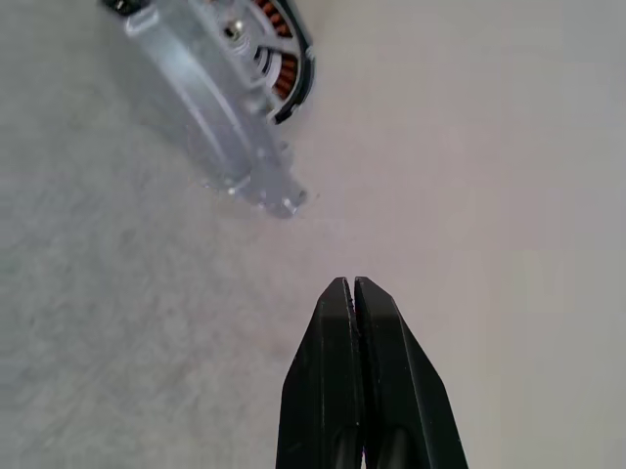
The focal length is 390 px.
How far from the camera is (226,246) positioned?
190 millimetres

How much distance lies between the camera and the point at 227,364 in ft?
0.598

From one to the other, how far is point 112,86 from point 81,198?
0.050 meters

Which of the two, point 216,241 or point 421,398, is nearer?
point 421,398

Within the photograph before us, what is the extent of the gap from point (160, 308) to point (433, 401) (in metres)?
0.134

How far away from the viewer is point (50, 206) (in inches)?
5.92

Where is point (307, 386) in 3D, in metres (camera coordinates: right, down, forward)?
(0.000, 0.027, 0.068)

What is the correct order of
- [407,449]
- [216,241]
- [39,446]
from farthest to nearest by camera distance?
[216,241], [39,446], [407,449]

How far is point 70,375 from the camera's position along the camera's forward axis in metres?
0.147

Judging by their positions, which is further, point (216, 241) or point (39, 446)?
point (216, 241)

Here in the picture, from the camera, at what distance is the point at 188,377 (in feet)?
0.562

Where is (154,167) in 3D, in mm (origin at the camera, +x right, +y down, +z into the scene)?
(-69, -29, 172)

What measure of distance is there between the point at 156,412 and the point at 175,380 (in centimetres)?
1.4

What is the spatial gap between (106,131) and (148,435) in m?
0.128

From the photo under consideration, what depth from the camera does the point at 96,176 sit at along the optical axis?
0.160 metres

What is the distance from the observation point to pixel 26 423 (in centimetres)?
13.7

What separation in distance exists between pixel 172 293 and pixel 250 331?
0.141 feet

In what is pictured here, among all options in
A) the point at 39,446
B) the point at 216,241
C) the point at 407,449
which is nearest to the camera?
the point at 407,449

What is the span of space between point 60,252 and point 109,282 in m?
0.022

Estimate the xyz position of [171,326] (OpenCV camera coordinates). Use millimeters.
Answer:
(-60, 42, 171)

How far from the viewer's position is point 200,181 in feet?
0.604

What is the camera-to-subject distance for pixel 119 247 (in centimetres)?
16.3

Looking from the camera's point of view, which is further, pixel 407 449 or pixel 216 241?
pixel 216 241
